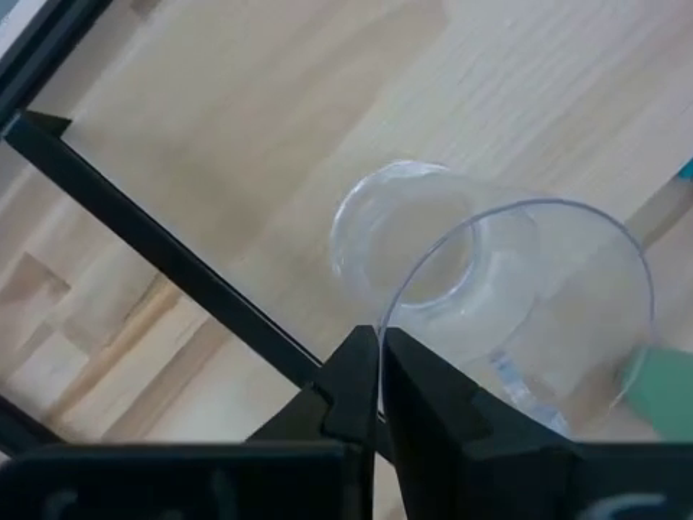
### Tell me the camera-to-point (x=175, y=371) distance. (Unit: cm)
About 35.3cm.

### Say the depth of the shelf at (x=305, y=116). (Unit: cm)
About 18.6cm.

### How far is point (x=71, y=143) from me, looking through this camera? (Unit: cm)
About 18.1cm.

